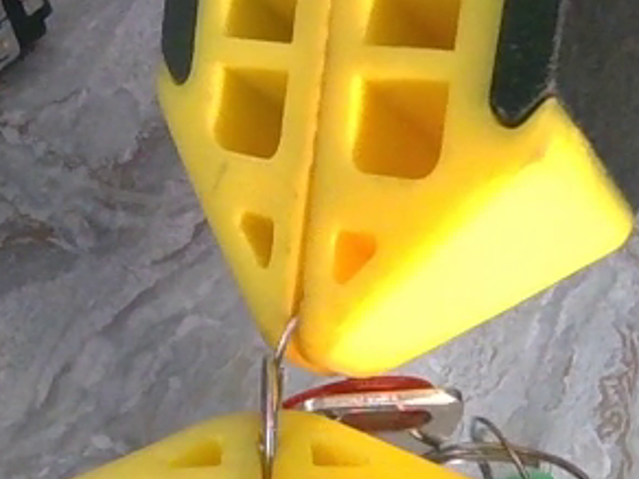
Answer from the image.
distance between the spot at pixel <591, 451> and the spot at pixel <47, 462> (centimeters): 20.1
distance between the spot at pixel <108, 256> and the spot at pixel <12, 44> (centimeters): 15.7
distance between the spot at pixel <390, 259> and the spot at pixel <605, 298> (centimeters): 29.7
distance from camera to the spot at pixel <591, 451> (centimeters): 32.3
